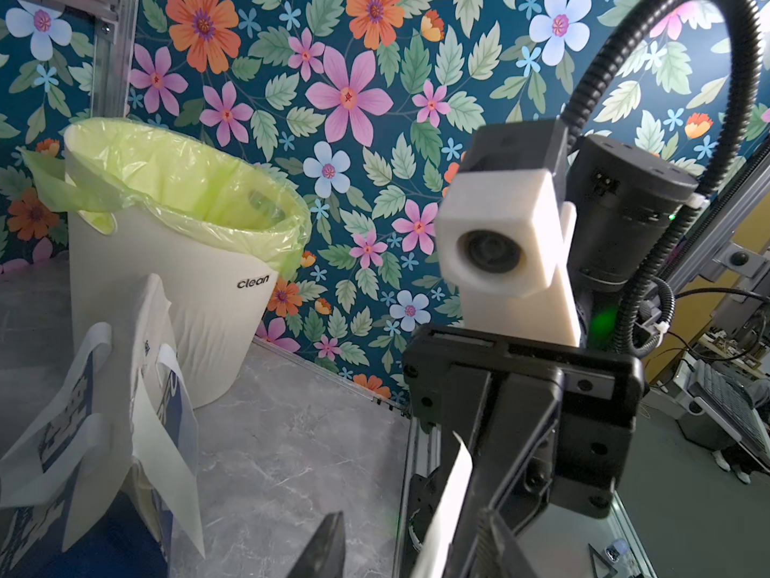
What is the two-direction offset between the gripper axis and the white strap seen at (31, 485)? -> Left by 28.1 centimeters / down by 12.8 centimeters.
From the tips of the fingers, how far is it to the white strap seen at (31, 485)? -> 33.2 centimeters.
